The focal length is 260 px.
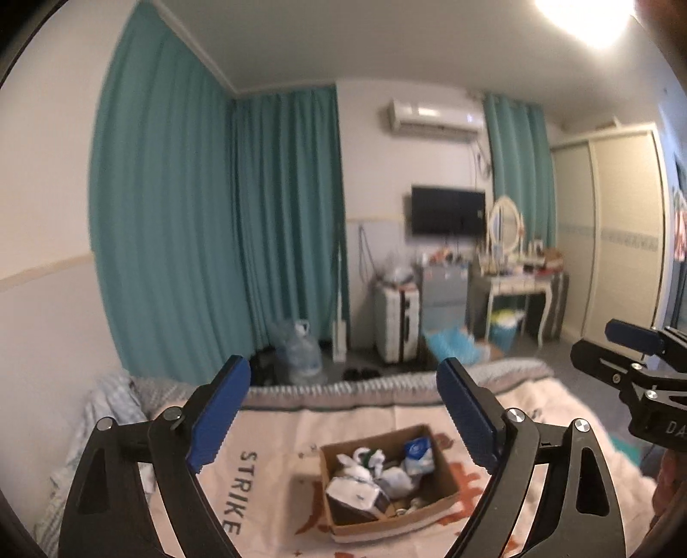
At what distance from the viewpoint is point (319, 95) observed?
6.334 ft

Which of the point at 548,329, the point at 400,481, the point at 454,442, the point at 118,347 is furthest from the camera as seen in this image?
the point at 548,329

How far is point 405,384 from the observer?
2.409ft

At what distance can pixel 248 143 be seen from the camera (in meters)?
1.992

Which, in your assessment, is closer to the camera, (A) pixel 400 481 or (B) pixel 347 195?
(A) pixel 400 481

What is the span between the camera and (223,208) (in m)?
1.822

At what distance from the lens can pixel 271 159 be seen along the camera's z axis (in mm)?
2071

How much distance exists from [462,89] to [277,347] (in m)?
3.017

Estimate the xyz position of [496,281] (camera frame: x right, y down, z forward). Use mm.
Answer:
(1243, -51, 1849)

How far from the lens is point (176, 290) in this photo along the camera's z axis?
119.1 cm

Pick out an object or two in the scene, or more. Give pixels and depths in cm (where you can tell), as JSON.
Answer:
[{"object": "white suitcase", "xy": [397, 322], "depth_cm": 192.1}, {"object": "water jug", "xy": [303, 352]}, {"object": "brown cardboard box", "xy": [447, 481], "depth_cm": 34.2}, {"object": "dressing table", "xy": [520, 283], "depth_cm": 185.5}, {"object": "blue bag", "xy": [455, 348], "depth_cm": 159.6}, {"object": "checked cloth", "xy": [107, 404]}]

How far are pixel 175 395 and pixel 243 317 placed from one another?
1536 millimetres

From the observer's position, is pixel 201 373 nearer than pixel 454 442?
No

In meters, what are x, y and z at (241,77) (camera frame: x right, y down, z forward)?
(-0.838, -1.790, 1.604)

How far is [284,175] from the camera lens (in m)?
2.091

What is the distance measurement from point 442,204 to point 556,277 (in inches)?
50.97

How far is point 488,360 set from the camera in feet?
5.082

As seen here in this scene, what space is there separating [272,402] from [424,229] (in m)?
1.898
